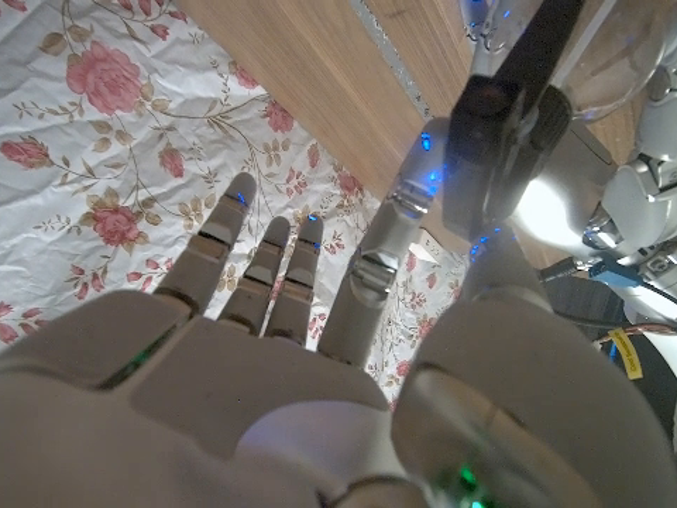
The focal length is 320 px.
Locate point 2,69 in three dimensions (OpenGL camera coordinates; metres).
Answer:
(-0.378, 0.191, -0.332)

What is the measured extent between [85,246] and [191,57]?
0.973 ft

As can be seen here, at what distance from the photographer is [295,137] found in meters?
0.610

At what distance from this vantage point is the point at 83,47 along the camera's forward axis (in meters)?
0.378

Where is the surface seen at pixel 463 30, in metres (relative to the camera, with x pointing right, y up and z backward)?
(0.119, 0.199, -0.322)

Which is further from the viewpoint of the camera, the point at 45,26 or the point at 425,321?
the point at 425,321

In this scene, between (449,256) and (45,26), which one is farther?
(449,256)

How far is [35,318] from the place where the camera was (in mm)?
383

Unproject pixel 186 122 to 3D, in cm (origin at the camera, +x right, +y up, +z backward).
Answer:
(-23.6, 18.8, -47.7)

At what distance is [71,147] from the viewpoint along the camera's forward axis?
1.262 feet

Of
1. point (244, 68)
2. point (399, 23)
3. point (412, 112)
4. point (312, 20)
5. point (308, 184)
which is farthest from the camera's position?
point (308, 184)

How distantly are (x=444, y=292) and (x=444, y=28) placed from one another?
0.787 m

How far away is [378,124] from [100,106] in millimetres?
394

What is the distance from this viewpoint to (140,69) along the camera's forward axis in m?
0.423

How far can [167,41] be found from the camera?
0.440 metres

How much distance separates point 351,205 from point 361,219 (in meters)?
0.042

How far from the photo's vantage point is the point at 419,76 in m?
0.396

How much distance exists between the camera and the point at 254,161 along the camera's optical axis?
1.809ft

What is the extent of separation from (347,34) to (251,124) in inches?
9.25

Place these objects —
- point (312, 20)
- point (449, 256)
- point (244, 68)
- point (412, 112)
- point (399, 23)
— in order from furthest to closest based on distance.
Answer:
point (449, 256) > point (244, 68) > point (412, 112) > point (312, 20) > point (399, 23)

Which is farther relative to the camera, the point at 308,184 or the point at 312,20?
the point at 308,184

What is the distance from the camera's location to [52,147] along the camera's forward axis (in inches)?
14.60

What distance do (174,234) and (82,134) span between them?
6.40 inches
